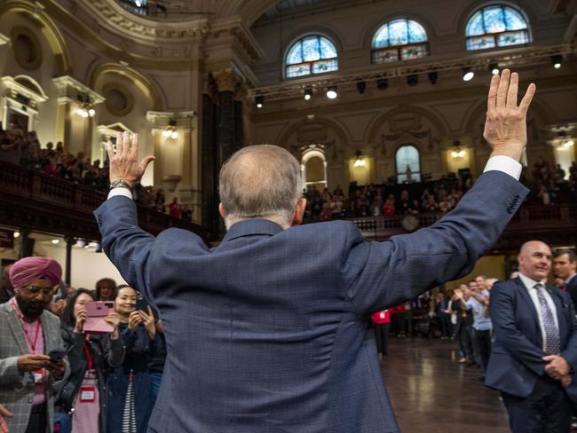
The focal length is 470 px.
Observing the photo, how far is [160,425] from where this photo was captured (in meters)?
1.29

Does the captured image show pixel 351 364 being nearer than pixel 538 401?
Yes

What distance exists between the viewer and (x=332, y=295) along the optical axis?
1.15 meters

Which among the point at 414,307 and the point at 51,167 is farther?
the point at 414,307

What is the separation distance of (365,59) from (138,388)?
21.5 metres

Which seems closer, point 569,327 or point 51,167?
point 569,327

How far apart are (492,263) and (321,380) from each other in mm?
19398

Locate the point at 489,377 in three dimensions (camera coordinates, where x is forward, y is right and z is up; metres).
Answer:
(3.42, 1.46, -1.17)

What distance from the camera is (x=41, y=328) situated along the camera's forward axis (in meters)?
2.95

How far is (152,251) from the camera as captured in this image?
4.34 feet

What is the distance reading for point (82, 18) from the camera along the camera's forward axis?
15477mm

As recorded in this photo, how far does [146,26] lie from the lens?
17953 mm

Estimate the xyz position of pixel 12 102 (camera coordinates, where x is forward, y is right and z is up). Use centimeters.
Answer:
(1295, -756, 313)

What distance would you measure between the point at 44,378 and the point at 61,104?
44.8ft

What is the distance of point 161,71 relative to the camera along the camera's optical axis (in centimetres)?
1838

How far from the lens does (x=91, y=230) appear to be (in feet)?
38.1

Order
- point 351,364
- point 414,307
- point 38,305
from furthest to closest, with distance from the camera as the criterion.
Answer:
point 414,307
point 38,305
point 351,364

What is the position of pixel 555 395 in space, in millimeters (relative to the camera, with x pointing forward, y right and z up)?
(3205, 1812, -1215)

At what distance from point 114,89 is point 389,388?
48.8 feet

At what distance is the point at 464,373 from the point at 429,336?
706 centimetres

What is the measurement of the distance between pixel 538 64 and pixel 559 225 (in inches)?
331

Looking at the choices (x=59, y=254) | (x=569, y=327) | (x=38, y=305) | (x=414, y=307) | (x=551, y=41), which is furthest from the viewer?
(x=551, y=41)

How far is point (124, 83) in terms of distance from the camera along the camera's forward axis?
58.3 feet
